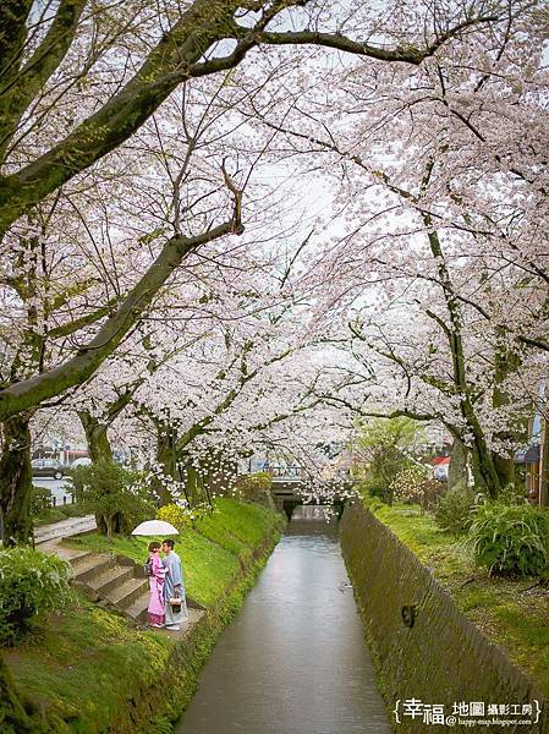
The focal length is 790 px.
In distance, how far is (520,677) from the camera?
20.4ft

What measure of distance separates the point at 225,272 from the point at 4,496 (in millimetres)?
4957

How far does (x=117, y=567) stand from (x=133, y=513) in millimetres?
2098

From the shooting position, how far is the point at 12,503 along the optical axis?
1147 cm

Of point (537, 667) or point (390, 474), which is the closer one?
point (537, 667)

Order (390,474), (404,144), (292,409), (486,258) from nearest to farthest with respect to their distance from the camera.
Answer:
(404,144) → (486,258) → (292,409) → (390,474)

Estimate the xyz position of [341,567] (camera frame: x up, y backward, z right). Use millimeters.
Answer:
(-6639, -26312, 2233)

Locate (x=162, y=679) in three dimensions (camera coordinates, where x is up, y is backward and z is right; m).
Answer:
(-4.22, -10.70, -1.52)

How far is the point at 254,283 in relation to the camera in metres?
16.4

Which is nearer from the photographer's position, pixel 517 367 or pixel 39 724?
pixel 39 724

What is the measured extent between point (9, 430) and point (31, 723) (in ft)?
15.6

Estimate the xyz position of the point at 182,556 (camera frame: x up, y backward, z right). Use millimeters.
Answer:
(-4131, -17328, -2005)

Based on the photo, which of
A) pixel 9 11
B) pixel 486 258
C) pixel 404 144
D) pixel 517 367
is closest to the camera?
pixel 9 11

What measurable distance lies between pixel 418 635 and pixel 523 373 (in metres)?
5.02

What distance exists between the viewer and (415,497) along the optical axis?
1017 inches

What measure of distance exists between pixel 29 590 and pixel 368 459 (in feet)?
71.8

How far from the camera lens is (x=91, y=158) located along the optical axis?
218 inches

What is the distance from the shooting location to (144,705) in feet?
31.9

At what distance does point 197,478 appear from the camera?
84.5 feet

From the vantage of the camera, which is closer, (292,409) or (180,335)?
(180,335)

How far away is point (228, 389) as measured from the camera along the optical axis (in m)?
19.4

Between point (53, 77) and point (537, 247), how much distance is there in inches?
204

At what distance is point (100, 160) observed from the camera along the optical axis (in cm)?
858
